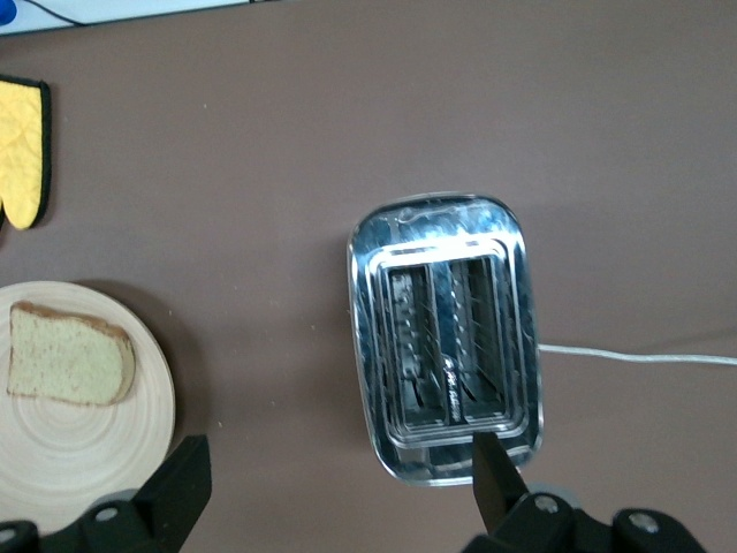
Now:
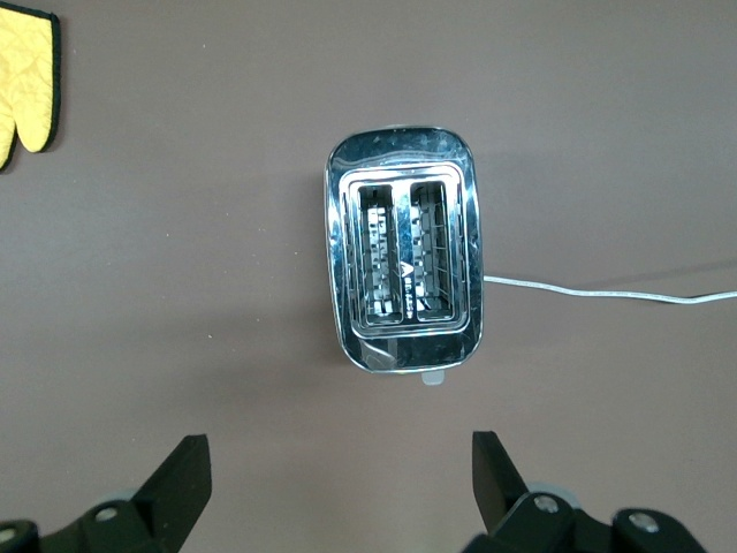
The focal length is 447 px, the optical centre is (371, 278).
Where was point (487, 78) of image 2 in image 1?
[517, 126]
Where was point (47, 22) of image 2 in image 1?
[36, 90]
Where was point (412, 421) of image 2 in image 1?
[452, 512]
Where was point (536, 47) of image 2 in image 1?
[569, 89]
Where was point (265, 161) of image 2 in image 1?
[275, 227]
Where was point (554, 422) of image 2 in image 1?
[616, 507]
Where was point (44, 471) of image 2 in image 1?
out of view
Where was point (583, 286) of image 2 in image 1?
[639, 350]
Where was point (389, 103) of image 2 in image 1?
[410, 157]
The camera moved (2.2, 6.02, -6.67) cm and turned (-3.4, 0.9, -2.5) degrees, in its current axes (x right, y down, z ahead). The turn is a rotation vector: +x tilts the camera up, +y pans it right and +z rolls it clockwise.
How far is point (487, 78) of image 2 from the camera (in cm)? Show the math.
In image 1: (517, 126)
Lens distortion: small
With the camera's turn undone = (517, 126) rotated by (3.4, -0.9, 2.5) degrees = (520, 103)
Disparity in x = 520 − 487 = 33 px
Pixels from centre = 520 − 371 = 149 px
Depth = (focal length × move right − pixels from centre × move ahead) / disparity = (447 × 2.2 − 149 × (-6.67)) / 33 = (983.4 − (-993.83)) / 33 = 1977.23 / 33 = 59.9 cm
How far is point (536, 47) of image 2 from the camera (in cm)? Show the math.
In image 1: (569, 89)
Lens distortion: small
With the camera's turn undone = (569, 89) rotated by (3.4, -0.9, 2.5) degrees = (575, 67)
Disparity in x = 575 − 536 = 39 px
Pixels from centre = 575 − 371 = 204 px
Depth = (focal length × move right − pixels from centre × move ahead) / disparity = (447 × 2.2 − 204 × (-6.67)) / 39 = (983.4 − (-1360.68)) / 39 = 2344.08 / 39 = 60.1 cm
